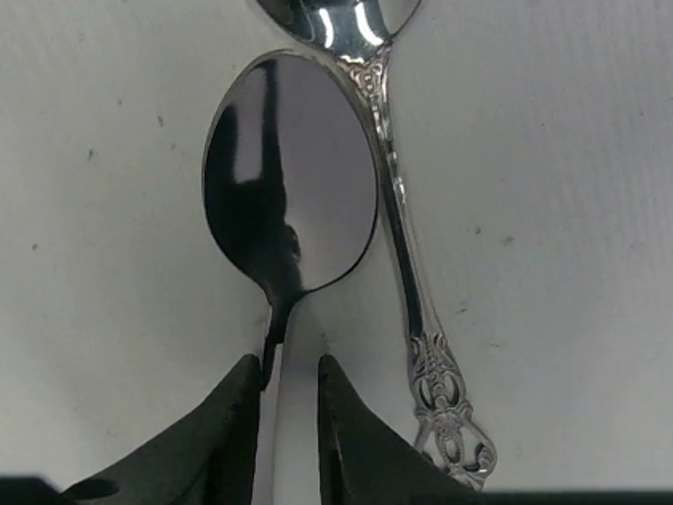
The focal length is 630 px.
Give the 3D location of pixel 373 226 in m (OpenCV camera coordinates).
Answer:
(0.007, -0.005, 0.127)

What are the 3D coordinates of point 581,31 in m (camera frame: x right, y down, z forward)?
(0.044, -0.039, 0.114)

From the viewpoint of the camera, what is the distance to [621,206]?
0.416 ft

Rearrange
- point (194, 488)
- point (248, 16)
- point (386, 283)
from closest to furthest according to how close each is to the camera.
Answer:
point (194, 488) → point (248, 16) → point (386, 283)

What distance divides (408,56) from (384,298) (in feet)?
0.17

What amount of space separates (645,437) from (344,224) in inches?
3.61

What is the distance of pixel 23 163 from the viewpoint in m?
0.13

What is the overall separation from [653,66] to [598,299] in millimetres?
48

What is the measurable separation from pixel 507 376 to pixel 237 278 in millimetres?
66

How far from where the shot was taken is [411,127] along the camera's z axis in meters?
0.12

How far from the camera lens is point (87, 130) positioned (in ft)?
0.41

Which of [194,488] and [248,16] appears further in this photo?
[248,16]

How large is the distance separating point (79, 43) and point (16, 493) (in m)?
0.10

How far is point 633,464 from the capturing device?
153 millimetres

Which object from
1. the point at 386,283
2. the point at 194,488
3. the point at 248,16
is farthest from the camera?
the point at 386,283

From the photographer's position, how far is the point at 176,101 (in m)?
0.12

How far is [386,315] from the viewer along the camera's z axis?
13.9cm

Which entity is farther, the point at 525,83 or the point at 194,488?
the point at 525,83

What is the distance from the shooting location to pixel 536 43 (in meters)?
0.12

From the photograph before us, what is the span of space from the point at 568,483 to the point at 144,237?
120 millimetres

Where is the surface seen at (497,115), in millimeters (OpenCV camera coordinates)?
(31, -26, 121)

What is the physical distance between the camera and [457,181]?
12.6cm

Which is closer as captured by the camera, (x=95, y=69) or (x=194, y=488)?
(x=194, y=488)
